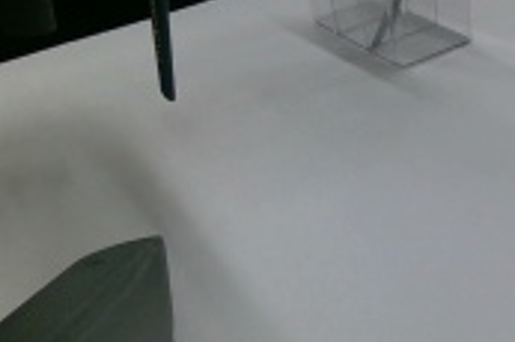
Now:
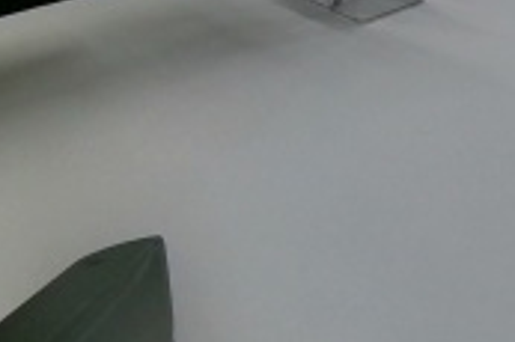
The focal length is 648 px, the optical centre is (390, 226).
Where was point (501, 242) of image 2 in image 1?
out of view
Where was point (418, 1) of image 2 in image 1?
[464, 41]
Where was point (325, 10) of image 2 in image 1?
[365, 52]
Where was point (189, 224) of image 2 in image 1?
[205, 322]
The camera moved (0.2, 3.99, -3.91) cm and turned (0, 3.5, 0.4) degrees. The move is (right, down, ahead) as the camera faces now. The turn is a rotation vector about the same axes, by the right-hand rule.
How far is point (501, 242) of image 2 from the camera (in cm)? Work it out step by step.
Same point in image 1: out of view, so can't triangulate
Depth ≈ 25.8 cm
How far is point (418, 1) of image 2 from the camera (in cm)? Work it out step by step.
Same point in image 1: (464, 41)
Lens distortion: small
Without the rotation = (464, 41) rotated by (0, -3.5, -0.4) degrees = (423, 42)
Shift in y = 42 − 1 = 41 px
Pixels from centre = 42 − 226 = -184 px
Depth = (focal length × move down − pixels from centre × move ahead) ÷ shift = (648 × 3.99 − (-184) × (-3.91)) ÷ 41 = (2585.52 − 719.44) ÷ 41 = 1866.08 ÷ 41 = 45.5 cm
